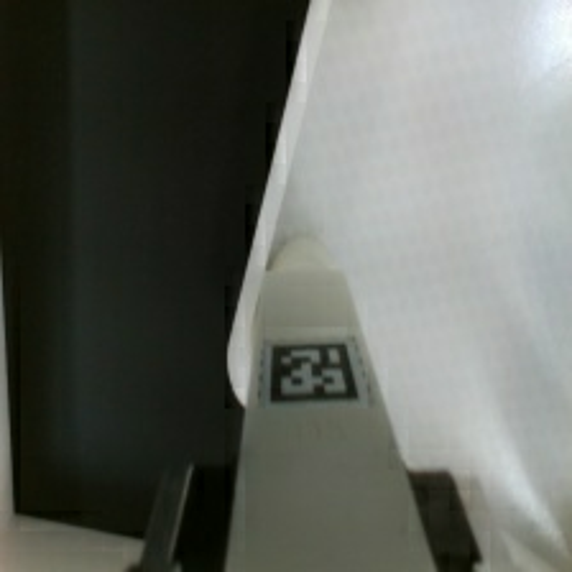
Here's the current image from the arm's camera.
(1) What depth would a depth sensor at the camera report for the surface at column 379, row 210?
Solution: ~0.175m
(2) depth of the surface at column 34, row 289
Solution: ~0.186m
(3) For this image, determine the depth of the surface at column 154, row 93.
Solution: ~0.171m
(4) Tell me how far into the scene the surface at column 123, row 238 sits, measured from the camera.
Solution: ~0.181m
